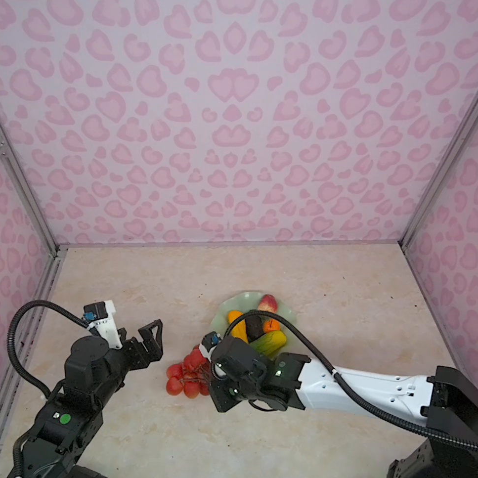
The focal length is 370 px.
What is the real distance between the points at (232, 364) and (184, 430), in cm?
32.6
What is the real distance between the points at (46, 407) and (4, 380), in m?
0.537
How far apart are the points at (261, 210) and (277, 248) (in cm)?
14.4
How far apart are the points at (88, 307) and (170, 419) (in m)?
0.380
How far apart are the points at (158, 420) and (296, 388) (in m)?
0.434
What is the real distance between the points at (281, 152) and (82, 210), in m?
0.629
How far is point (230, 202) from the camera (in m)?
1.152
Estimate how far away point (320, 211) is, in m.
1.174
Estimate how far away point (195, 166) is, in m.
1.055
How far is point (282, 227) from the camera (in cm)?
122.3
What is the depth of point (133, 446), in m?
0.836
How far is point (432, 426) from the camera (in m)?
0.427
